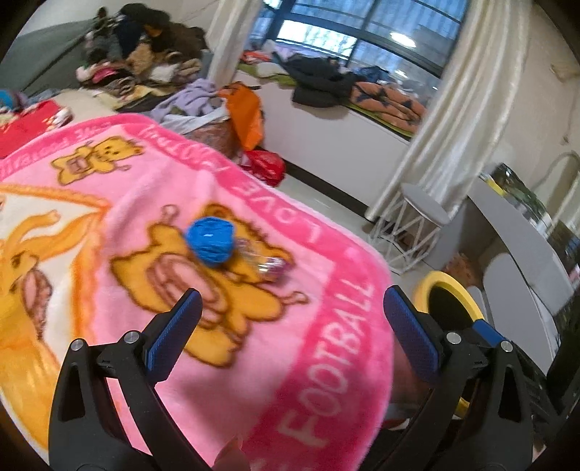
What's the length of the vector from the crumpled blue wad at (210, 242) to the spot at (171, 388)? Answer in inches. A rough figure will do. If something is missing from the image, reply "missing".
6in
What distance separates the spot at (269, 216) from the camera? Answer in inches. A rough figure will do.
13in
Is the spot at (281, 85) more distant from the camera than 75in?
no
